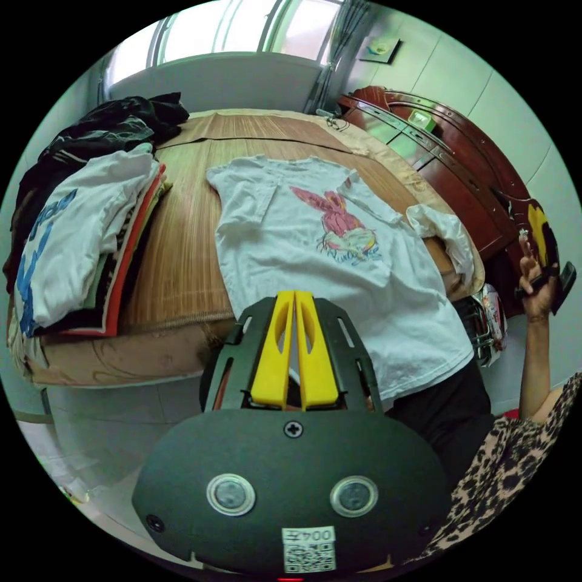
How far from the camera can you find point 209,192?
38.7cm

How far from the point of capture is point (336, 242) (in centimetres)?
39.4

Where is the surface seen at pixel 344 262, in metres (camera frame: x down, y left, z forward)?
(-0.076, -0.114, 0.370)

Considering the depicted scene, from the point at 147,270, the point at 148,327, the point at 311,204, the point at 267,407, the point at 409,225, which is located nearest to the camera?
the point at 267,407

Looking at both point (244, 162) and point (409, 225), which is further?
point (409, 225)

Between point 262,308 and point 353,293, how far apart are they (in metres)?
0.273

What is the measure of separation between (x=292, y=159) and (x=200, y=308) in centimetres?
66.7

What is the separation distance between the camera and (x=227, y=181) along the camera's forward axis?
15.39 inches

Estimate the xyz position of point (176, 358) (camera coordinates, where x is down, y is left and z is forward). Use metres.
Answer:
(0.120, 0.227, 0.273)

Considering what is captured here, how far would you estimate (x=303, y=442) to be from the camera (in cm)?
4.2

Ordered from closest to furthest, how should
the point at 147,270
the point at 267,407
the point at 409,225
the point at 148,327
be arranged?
the point at 267,407 < the point at 148,327 < the point at 147,270 < the point at 409,225

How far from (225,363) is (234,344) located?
1.1cm

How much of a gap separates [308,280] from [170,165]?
0.675 metres

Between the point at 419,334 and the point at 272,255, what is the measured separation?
0.385 meters

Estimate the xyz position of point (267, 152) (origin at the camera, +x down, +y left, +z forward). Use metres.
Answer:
(-0.593, 0.106, 0.552)

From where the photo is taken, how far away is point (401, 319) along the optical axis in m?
0.361

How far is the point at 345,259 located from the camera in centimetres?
37.3

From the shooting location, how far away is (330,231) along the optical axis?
1.339ft

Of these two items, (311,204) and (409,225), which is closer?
(311,204)

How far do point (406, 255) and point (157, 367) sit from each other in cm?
68.7

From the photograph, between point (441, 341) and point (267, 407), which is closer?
point (267, 407)

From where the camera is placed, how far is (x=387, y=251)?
0.418m

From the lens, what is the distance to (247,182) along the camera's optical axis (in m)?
0.425
